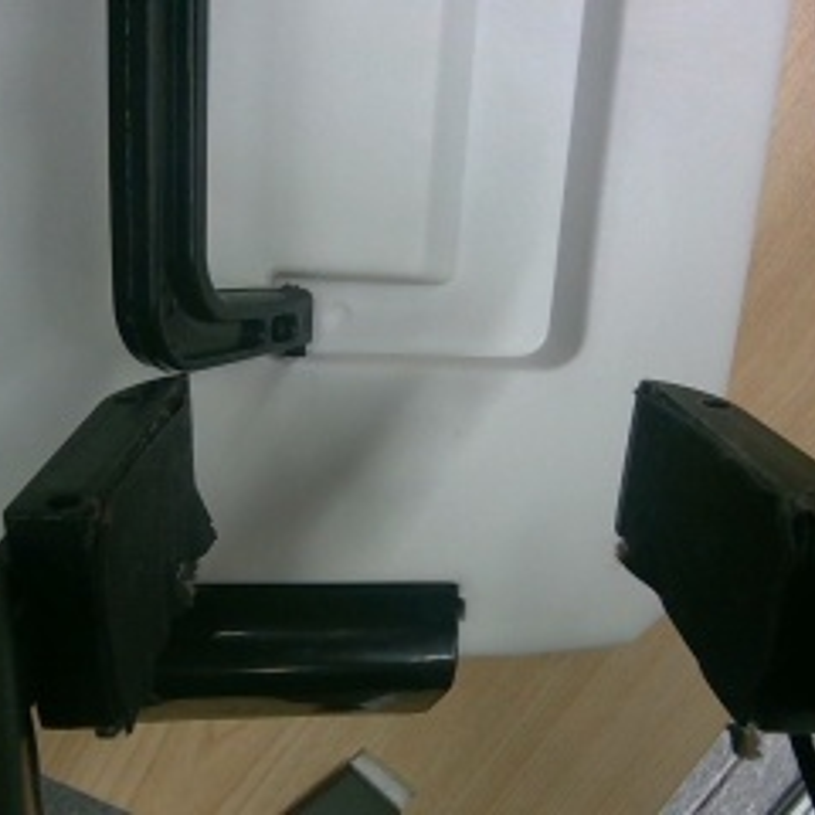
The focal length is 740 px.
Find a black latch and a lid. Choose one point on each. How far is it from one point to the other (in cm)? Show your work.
Black latch: pixel (317, 650), depth ≈ 14.1 cm
Lid: pixel (439, 188), depth ≈ 13.3 cm
Gap across the image ≈ 8.9 cm
Depth gap = 14.1 − 13.3 = 0.8 cm
Straight-line distance = √(gap across the image² + depth gap²) = √(8.9² + 0.8²) = 8.9 cm
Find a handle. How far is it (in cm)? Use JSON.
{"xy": [164, 222], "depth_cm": 7.9}
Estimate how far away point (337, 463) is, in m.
0.141
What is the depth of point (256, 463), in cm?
14.0
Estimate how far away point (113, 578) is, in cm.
7.1
